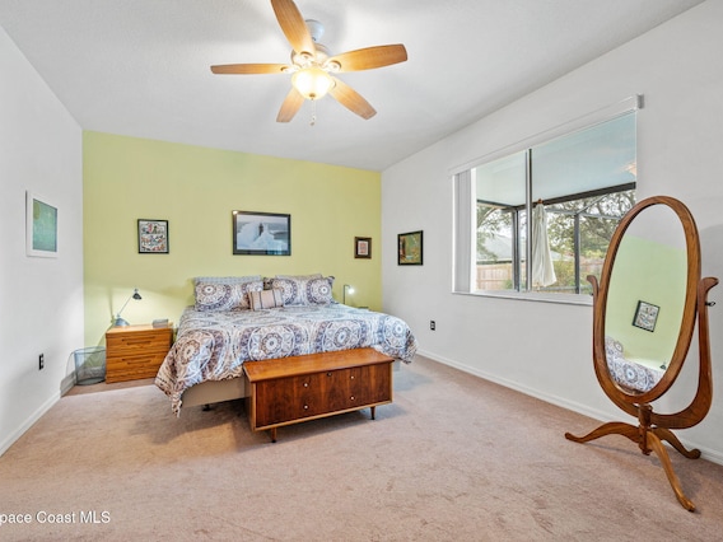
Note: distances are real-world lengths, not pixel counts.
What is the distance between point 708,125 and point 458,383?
2.52 m

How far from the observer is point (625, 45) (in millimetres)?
2365

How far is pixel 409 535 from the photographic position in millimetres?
1428

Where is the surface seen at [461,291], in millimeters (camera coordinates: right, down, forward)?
(1092, 233, 3738)

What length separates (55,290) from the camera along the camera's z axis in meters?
2.73

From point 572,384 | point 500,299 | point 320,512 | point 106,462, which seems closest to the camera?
point 320,512

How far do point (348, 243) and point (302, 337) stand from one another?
2.52 metres

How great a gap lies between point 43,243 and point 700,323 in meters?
4.31

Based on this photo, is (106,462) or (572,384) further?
(572,384)

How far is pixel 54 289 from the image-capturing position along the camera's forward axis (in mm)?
2705

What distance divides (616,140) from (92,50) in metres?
3.87

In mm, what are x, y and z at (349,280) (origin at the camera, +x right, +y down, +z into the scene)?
(-195, 143, 4946)

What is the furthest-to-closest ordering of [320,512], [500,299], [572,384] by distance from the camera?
[500,299] → [572,384] → [320,512]

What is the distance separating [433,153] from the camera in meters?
4.11

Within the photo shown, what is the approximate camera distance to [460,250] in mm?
3795

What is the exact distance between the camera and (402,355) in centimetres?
297

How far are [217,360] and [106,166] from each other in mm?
2844

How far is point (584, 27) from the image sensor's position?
2179mm

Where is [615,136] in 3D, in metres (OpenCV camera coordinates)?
(1.93, -1.03, 2.65)

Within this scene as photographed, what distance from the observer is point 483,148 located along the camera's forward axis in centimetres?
341

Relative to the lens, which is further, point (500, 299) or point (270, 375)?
point (500, 299)

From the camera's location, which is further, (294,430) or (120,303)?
(120,303)

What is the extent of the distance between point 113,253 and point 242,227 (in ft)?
4.70
